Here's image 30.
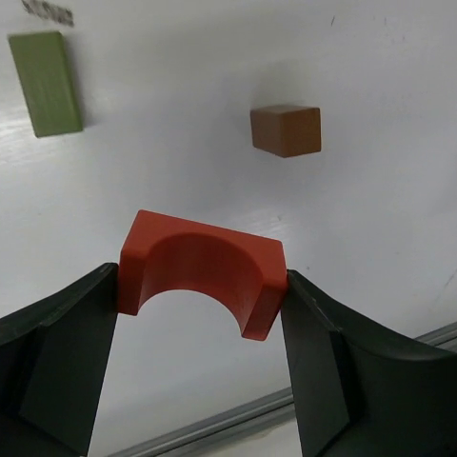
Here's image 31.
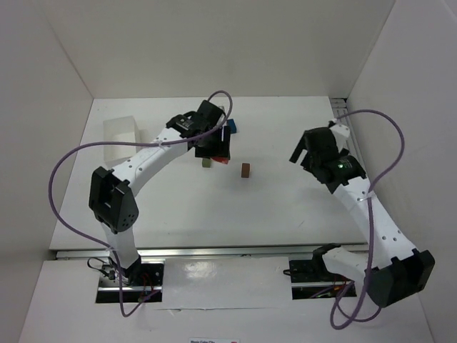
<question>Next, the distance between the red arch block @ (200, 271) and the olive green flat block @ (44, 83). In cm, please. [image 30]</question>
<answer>The red arch block @ (200, 271) and the olive green flat block @ (44, 83) sit about 16.4 cm from each other.</answer>
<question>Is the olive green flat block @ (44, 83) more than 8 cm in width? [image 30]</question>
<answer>nope</answer>
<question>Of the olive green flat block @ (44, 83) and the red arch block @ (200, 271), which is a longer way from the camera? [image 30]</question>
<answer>Depth comparison of the olive green flat block @ (44, 83) and the red arch block @ (200, 271): the farther is the olive green flat block.</answer>
